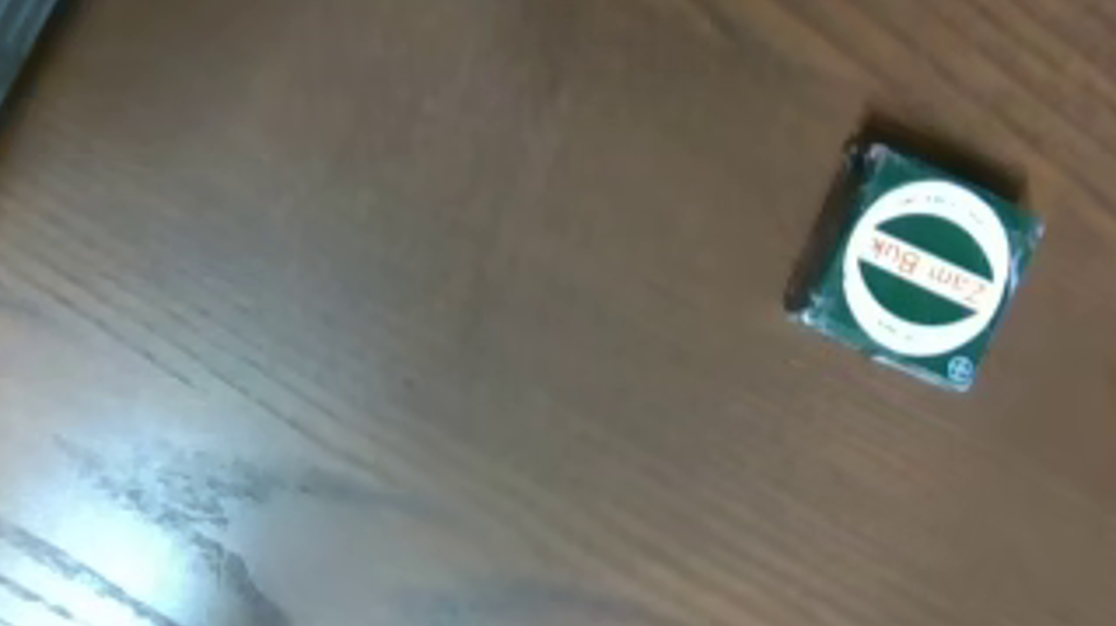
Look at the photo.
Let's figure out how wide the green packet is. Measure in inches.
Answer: It's about 2.5 in across.
